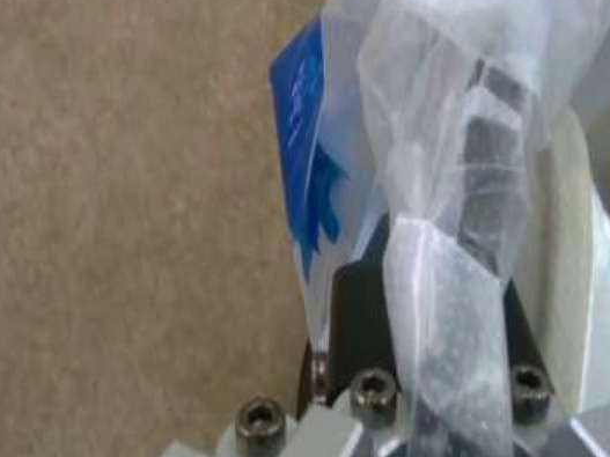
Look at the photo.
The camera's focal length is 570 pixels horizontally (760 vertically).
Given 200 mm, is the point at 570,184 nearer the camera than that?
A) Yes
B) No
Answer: A) Yes
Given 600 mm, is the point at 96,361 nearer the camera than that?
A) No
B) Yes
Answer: B) Yes
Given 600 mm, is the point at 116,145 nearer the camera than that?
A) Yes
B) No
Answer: A) Yes
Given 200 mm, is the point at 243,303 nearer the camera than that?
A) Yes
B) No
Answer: B) No
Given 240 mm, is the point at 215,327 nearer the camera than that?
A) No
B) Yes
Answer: A) No
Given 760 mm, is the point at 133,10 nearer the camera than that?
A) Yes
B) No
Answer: A) Yes
